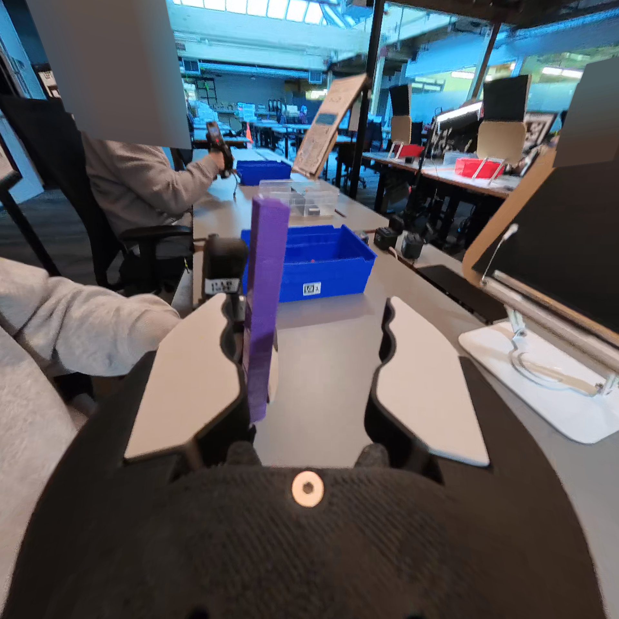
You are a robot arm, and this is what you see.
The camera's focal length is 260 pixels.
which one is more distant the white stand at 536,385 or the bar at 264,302 white stand
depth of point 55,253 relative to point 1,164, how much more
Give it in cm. 166.1
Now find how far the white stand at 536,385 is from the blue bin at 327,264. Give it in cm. 41.5
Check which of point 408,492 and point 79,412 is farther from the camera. point 79,412
